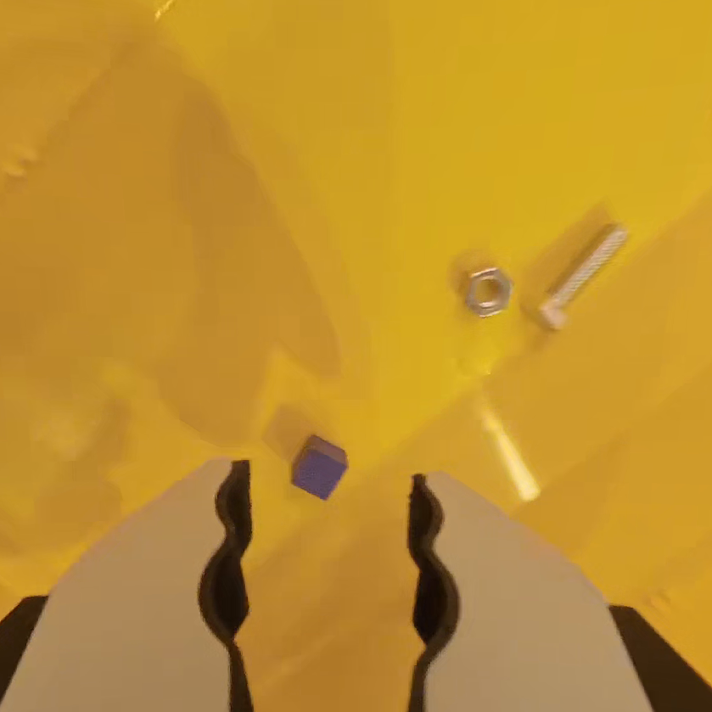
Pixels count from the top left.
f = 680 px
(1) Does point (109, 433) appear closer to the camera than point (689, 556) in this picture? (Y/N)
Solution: Y
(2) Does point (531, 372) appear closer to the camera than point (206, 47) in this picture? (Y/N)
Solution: N
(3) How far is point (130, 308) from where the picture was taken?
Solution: 15.5 cm
